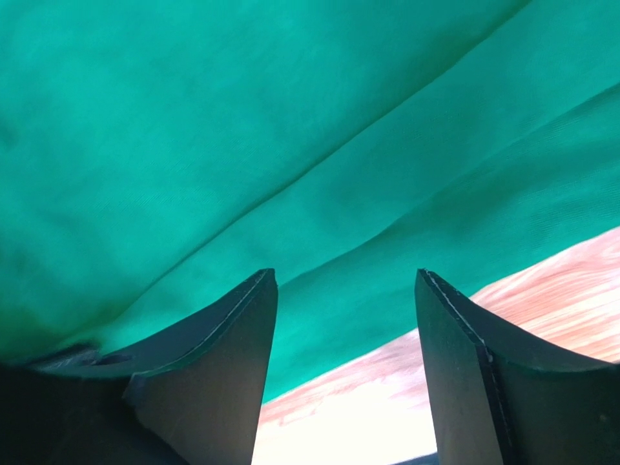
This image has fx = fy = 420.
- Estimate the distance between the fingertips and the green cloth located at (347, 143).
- About 5.6cm.
